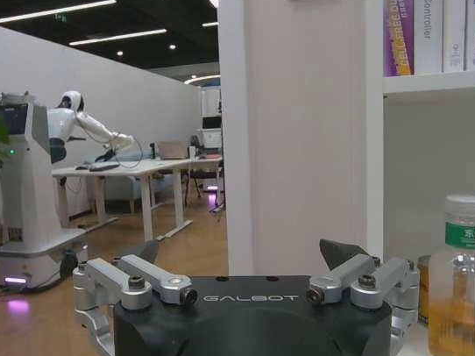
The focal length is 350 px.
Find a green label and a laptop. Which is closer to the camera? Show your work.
Green label: pixel (463, 237), depth: about 39.4 cm
Laptop: pixel (169, 149), depth: about 444.7 cm
Comparison: 39.4 < 444.7
Closer to the camera: green label
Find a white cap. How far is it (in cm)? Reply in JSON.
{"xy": [459, 205], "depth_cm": 39.5}
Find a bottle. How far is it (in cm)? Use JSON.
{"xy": [463, 272], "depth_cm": 38.9}
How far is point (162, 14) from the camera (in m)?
6.388
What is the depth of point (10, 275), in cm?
233.9
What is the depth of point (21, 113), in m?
2.285
